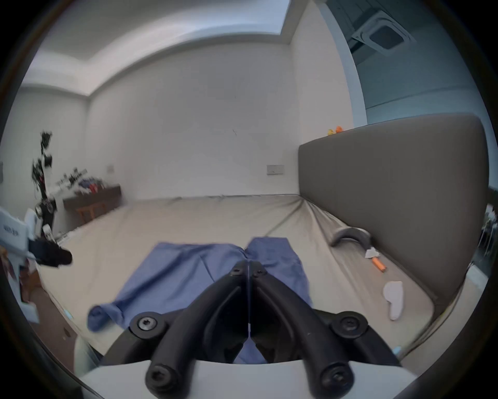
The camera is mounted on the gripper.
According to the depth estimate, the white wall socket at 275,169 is 1473 mm from the camera.
